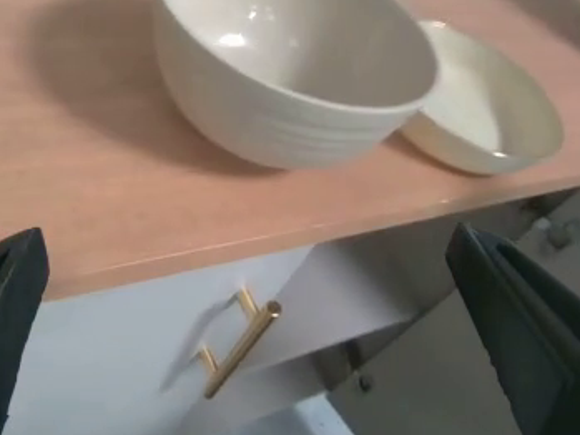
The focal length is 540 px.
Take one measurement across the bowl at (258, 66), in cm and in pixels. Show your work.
Real size ≈ 13.8 cm
Edges: (160, 66), (436, 66)
Size in the image = 436 − 160 = 276 px
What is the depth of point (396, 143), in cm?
33.3
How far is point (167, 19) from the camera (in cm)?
22.2
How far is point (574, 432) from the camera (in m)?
0.08
